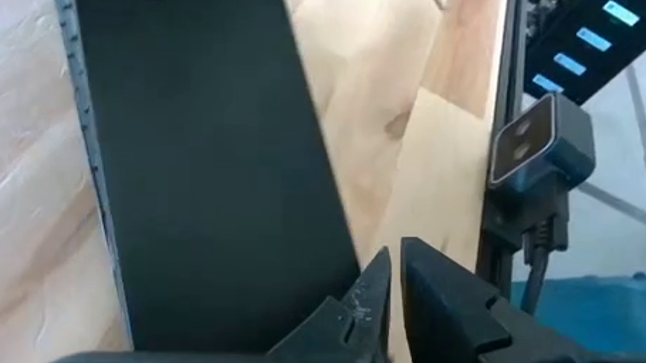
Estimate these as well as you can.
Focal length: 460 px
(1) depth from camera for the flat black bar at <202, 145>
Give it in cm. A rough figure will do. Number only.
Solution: 10
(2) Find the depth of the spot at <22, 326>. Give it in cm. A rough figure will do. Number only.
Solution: 14
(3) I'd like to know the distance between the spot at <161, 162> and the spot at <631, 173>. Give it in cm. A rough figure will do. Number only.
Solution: 229
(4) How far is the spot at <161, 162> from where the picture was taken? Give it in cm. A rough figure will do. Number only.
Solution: 9
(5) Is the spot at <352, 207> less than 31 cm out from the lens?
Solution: Yes.
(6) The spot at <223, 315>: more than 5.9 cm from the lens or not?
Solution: Yes.
